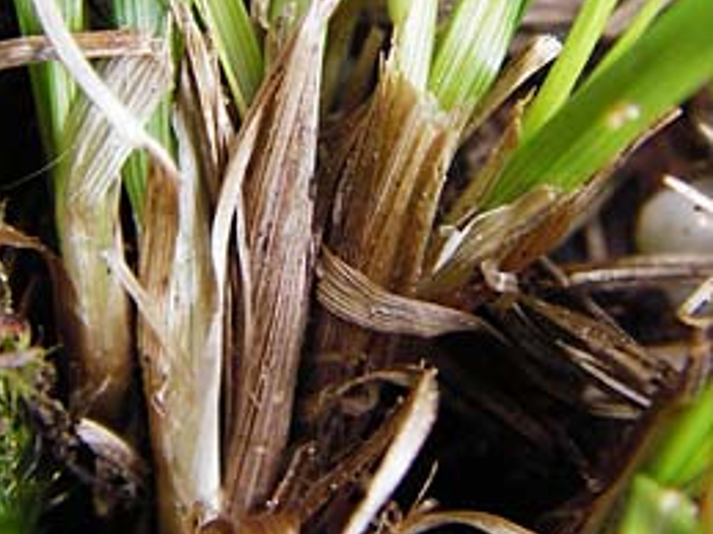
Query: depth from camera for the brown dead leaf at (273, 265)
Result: Around 5.1 in.
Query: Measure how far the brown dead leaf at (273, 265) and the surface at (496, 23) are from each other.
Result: Around 0.8 in.
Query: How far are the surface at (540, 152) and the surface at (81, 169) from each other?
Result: Around 1.1 in.
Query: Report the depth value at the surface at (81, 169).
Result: Around 5.0 in.
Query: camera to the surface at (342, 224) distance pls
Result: Around 5.2 in.
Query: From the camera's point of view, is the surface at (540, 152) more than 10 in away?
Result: Nope.
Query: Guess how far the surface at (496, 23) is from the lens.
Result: Around 5.2 in.
